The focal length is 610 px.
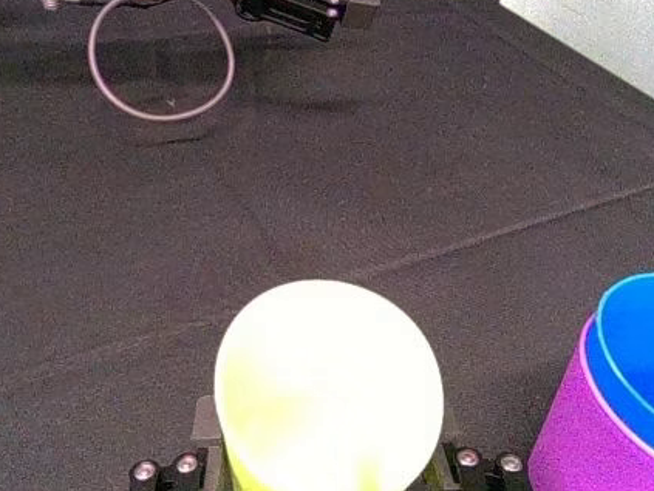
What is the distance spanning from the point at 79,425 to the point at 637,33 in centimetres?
79.8

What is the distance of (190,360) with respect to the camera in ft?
0.828

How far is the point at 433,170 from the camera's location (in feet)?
1.239

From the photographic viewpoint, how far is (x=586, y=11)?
831 mm

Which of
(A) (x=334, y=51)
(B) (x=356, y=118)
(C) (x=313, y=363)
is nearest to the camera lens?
(C) (x=313, y=363)

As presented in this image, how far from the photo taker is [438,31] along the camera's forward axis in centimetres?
53.2

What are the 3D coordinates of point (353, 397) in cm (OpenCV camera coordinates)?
(0.8, 4.5, 18.2)

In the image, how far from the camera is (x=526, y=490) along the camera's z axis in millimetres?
152

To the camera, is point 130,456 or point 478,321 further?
point 478,321

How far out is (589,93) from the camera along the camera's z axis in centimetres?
47.9

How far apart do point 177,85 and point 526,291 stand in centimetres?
26.2

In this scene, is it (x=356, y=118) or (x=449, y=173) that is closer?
(x=449, y=173)

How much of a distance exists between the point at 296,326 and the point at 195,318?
0.354 feet

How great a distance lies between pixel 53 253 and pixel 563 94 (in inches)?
15.04

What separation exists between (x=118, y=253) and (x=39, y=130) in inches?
4.80

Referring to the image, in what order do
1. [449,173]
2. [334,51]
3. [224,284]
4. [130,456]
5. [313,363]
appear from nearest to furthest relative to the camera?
[313,363]
[130,456]
[224,284]
[449,173]
[334,51]

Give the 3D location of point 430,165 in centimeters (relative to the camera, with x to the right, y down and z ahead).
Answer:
(6.3, -4.9, 38.0)

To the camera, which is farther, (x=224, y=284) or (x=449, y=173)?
(x=449, y=173)

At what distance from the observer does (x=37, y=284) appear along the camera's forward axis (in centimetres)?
27.0

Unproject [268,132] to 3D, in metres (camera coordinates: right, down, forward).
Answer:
(-0.038, -0.072, 0.385)

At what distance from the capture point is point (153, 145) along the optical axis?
35.8cm

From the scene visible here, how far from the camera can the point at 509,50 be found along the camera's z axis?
52.2 cm

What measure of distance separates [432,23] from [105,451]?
458 mm
